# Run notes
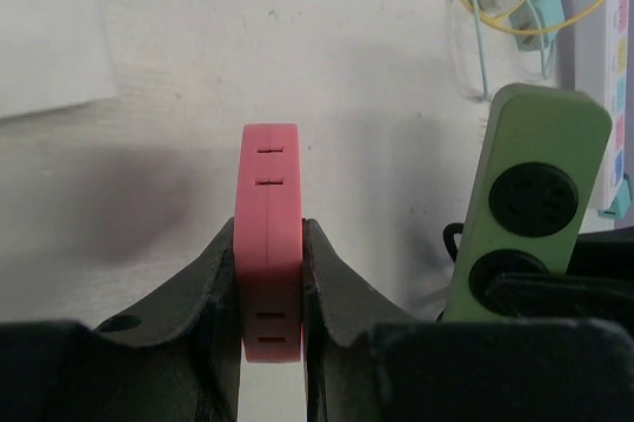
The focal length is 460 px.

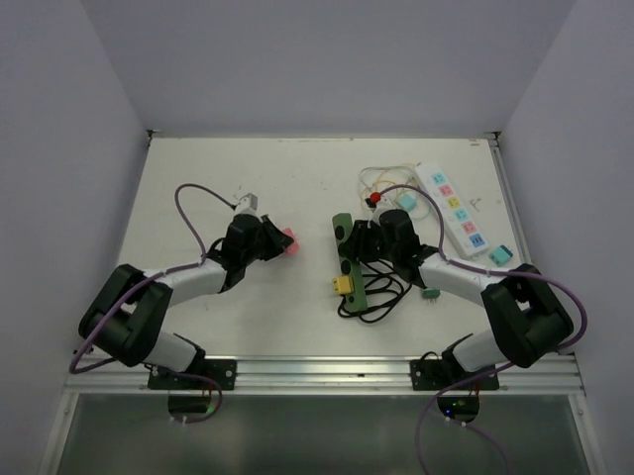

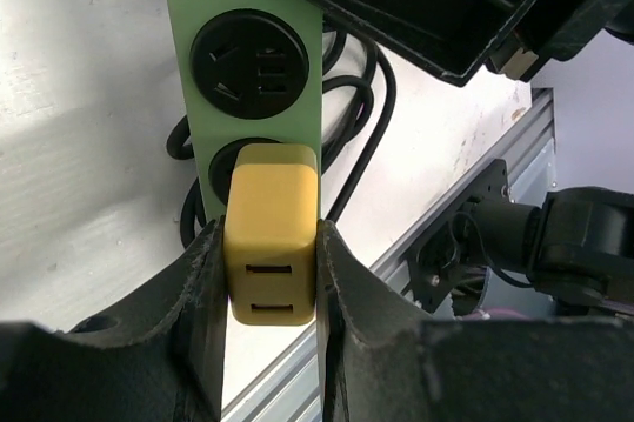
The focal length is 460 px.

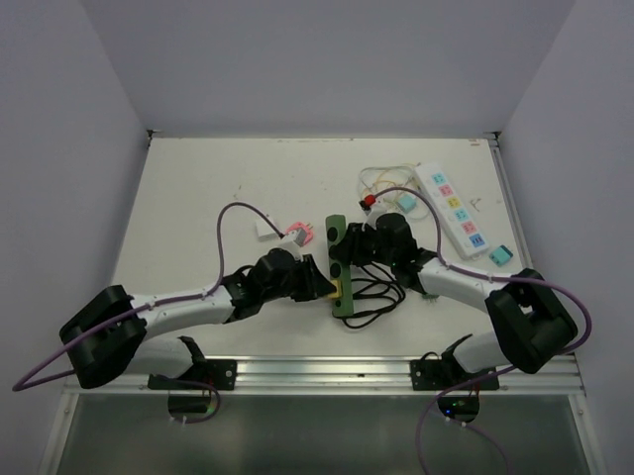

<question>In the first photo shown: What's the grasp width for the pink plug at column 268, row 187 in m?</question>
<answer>0.016 meters.</answer>
